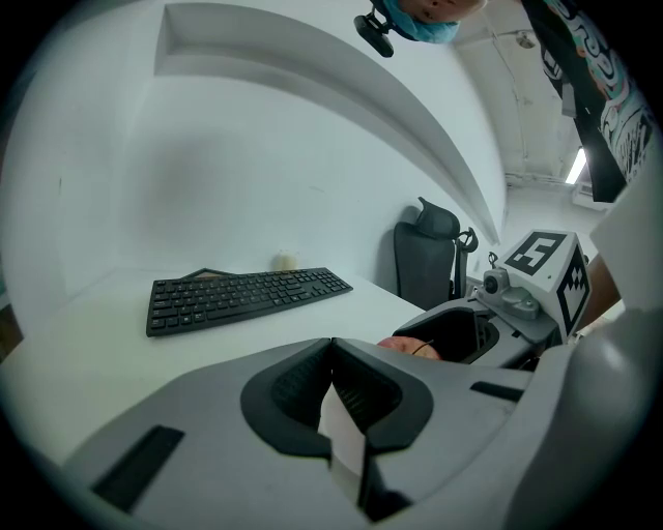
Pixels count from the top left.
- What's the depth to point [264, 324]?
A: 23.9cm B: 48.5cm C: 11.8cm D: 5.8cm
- A
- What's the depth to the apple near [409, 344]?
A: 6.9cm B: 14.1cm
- B
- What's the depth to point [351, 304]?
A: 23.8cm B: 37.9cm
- B
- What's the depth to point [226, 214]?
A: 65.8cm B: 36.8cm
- B
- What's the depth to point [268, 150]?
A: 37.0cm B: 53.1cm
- A
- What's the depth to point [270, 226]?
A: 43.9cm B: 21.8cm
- A
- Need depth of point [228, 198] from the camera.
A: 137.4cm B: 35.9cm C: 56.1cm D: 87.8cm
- B
